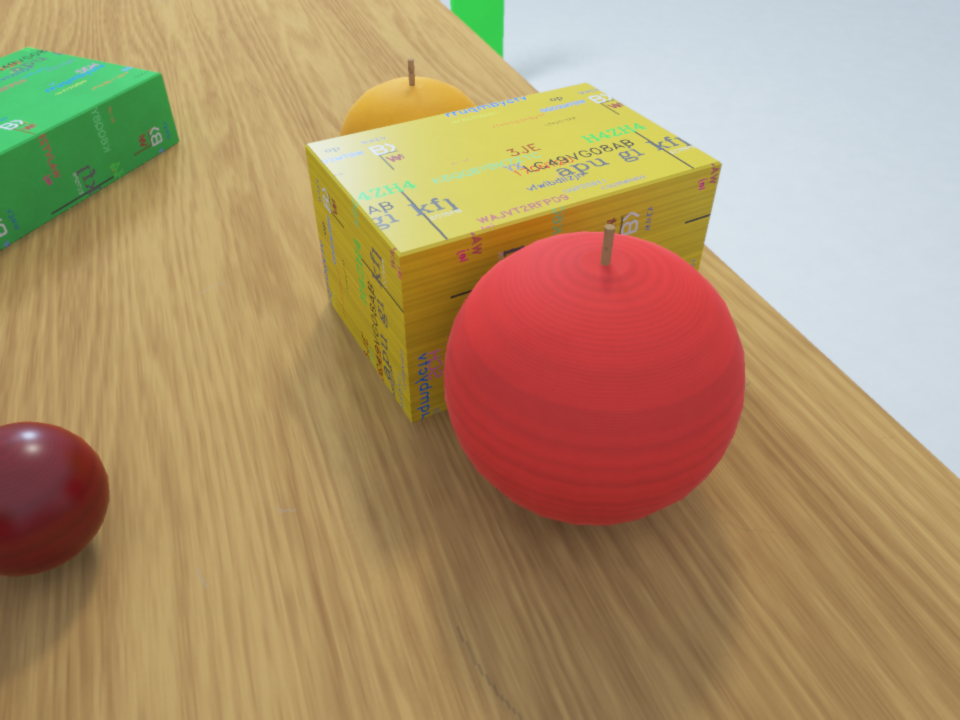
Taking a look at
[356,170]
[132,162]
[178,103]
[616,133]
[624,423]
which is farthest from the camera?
[178,103]

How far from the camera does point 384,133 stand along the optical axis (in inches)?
10.54

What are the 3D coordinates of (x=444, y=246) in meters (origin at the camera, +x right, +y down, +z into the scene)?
(-0.010, -0.031, 0.217)

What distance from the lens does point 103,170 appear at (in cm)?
36.8

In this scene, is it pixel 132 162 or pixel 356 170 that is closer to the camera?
pixel 356 170

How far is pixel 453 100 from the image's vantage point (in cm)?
31.1

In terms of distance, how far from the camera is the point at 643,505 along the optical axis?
0.19m

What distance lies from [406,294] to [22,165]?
0.696 feet

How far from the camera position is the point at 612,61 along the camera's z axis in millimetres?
2710

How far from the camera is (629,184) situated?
241 mm

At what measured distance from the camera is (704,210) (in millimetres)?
263

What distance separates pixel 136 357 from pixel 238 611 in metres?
0.12

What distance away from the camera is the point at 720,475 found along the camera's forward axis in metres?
0.24

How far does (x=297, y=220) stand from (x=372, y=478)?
158 millimetres

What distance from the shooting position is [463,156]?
10.03 inches

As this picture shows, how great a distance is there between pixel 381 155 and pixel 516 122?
0.05 meters

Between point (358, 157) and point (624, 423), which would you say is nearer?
point (624, 423)

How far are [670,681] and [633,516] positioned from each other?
40 millimetres

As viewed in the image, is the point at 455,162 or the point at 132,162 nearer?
the point at 455,162

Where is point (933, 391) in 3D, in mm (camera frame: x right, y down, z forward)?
(841, 58, 1449)

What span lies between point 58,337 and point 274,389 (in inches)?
3.51

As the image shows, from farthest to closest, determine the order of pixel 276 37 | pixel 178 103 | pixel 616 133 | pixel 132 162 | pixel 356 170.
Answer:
pixel 276 37 → pixel 178 103 → pixel 132 162 → pixel 616 133 → pixel 356 170

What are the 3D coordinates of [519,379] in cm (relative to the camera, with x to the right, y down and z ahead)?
(0.9, 0.5, 18.2)
